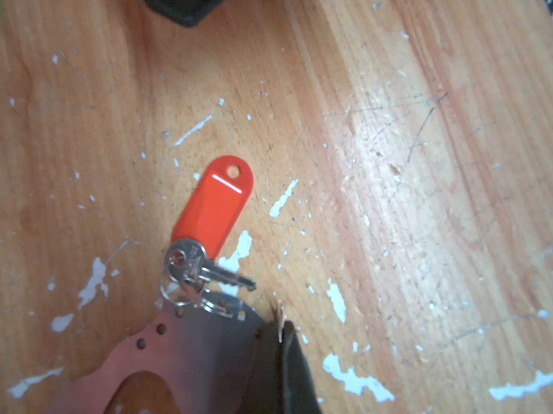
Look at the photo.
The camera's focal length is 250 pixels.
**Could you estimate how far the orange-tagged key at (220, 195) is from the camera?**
approx. 10.9 cm

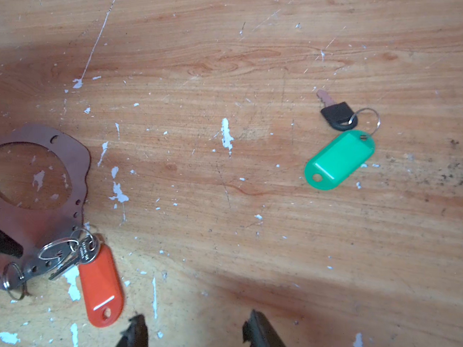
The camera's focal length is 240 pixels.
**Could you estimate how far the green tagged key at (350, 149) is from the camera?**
approx. 15.4 cm

